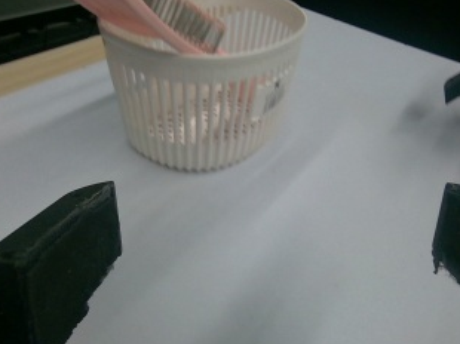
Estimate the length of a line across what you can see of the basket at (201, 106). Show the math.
Physical size ≈ 13.7 cm
Edges: (118, 105), (297, 56)
Size in the image = √((297 − 118)² + (105 − 56)²) = 186 px
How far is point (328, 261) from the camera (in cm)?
21.9
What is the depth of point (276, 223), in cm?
23.7
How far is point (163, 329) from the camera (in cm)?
17.7
